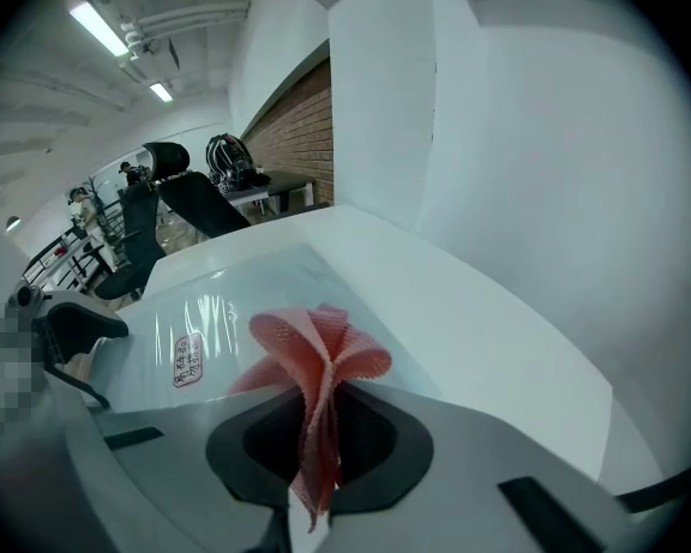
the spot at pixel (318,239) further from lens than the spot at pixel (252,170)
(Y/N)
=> N
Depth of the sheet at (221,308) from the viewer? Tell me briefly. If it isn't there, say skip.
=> The camera sees the sheet at (221,308) at a depth of 0.161 m.
